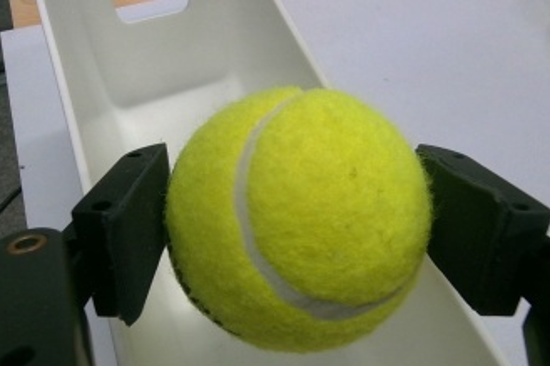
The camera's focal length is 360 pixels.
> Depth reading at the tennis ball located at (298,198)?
6.0 cm
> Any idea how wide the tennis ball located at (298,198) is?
5.4 cm
